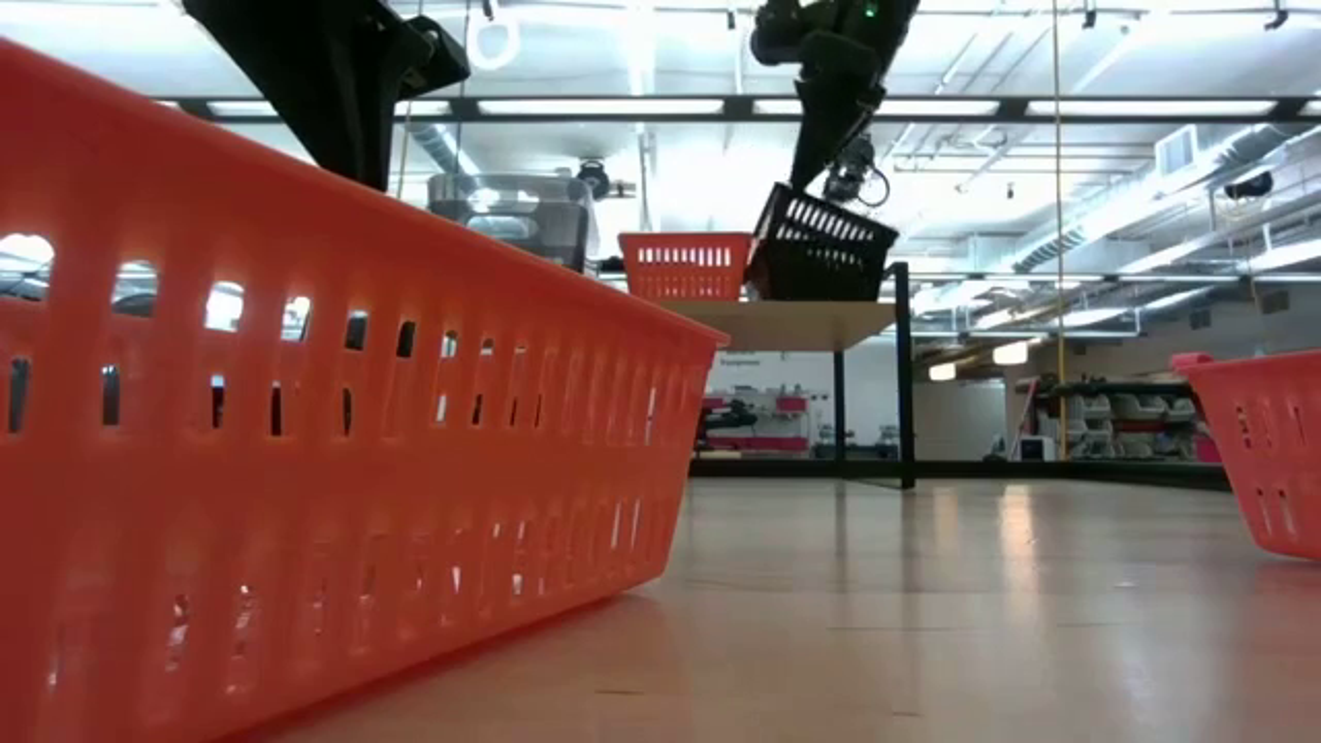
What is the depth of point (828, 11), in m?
0.517
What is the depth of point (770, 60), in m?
0.579
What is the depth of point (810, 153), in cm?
53.7
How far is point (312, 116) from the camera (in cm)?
26.1
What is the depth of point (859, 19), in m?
0.510
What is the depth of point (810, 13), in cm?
51.4
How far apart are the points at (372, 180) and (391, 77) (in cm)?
5.2
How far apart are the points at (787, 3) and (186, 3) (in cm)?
40.5
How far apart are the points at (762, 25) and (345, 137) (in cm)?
38.3
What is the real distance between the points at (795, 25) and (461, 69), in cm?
28.4
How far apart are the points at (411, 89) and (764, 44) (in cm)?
29.8
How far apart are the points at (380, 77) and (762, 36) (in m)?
0.347
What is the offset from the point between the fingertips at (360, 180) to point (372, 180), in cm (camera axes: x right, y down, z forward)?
0.2, -0.2, 0.7
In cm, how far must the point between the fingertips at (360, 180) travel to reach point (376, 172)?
1.0
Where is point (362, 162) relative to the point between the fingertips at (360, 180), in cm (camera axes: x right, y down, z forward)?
-0.2, -1.0, 0.7
